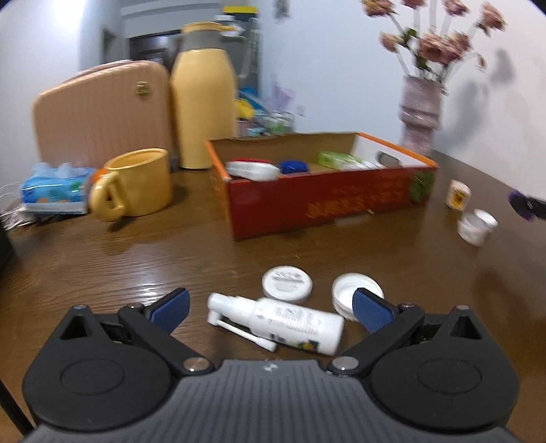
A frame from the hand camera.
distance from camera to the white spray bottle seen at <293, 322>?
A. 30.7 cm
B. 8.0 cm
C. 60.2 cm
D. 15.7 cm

D

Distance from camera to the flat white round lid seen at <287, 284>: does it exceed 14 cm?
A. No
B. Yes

B

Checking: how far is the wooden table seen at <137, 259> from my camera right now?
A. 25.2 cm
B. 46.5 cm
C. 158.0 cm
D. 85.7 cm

A

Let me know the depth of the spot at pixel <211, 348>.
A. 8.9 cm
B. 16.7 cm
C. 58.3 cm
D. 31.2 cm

B

